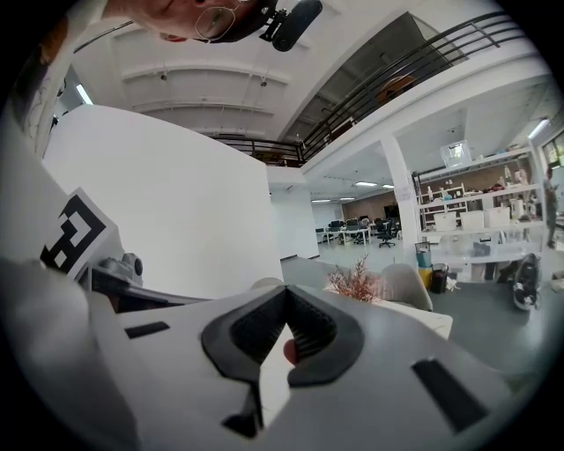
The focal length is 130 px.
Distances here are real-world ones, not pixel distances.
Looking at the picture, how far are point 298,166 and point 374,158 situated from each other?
2.21 metres

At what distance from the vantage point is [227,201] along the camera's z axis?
1.15m

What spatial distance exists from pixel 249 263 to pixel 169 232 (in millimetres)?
720

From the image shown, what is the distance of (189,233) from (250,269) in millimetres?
619

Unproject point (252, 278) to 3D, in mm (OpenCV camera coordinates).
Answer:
(-296, 520, 1176)

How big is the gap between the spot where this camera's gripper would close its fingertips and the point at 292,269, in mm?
3560

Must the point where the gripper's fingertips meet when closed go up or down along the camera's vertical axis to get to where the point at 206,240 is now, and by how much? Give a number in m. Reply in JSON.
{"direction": "down", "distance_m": 0.083}

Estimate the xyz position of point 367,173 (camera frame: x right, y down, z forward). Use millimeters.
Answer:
(2657, -1594, 3683)

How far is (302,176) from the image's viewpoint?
373.7 centimetres

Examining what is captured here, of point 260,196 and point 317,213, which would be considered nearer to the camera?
point 260,196

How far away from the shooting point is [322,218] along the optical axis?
550.9 centimetres

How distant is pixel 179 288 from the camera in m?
0.72

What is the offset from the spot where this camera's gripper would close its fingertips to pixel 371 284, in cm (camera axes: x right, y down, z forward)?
(31.7, 16.3, 29.4)

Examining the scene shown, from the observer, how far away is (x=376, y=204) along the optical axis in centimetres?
506.4

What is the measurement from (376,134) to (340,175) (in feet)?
7.40

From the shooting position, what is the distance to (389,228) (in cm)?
431.3

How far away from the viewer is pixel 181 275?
0.75 meters

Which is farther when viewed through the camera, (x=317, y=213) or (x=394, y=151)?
(x=317, y=213)

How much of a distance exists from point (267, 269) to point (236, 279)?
1.220 ft

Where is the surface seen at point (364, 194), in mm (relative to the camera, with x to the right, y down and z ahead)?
(3468, -1258, 5198)

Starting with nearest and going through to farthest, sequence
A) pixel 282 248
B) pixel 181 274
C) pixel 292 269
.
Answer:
pixel 181 274 → pixel 292 269 → pixel 282 248

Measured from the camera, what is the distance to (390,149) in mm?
1592

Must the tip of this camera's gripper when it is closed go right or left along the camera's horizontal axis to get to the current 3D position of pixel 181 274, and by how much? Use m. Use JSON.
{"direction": "left", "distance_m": 0.698}

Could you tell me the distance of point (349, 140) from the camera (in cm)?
216.6

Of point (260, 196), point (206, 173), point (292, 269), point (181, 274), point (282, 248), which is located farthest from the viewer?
point (282, 248)

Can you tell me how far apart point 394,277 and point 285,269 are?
311.5 centimetres

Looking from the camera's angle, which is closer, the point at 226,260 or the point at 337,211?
the point at 226,260
